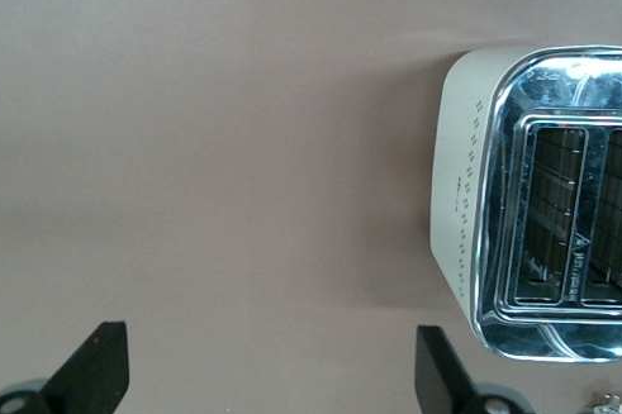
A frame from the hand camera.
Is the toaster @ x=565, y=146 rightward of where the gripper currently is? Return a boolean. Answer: True
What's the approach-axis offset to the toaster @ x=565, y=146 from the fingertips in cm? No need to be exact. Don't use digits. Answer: Twenty centimetres
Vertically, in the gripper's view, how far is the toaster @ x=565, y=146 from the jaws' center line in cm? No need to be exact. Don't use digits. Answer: Up: four centimetres
